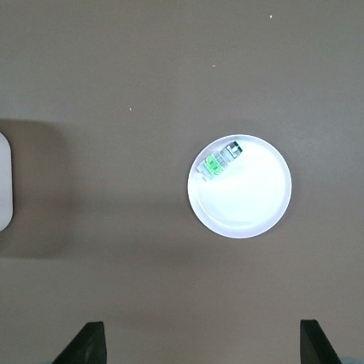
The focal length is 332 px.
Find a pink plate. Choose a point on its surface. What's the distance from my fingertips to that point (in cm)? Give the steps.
Where the fingertips would meet: pixel (202, 326), depth ≈ 16.4 cm
Pink plate: pixel (249, 208), depth ≈ 60.5 cm
Forward = object depth − fingertip depth = 60.5 − 16.4 = 44.1 cm
Right of the fingertips ≈ 5.6 cm
Down from the fingertips ≈ -5.5 cm
Total distance = √(forward² + right² + down²) = √(44.1² + 5.6² + (-5.5)²) = 44.8 cm
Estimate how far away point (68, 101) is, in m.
0.592
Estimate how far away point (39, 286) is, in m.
0.634
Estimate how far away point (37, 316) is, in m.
0.641
